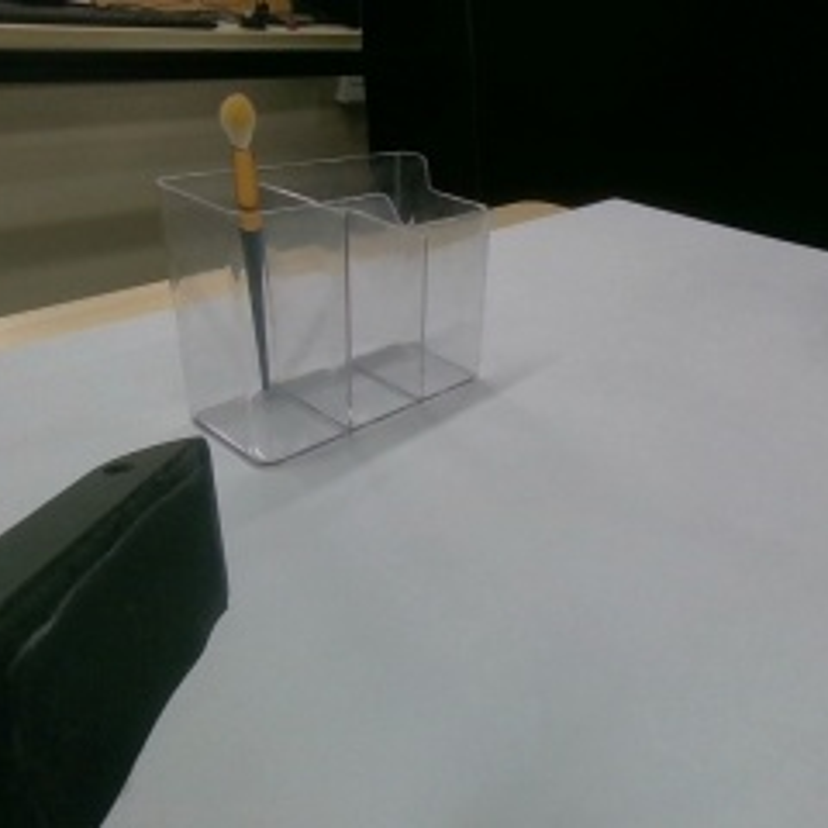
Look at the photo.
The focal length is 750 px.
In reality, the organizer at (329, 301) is 13 cm wide.
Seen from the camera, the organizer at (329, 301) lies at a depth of 28 cm.
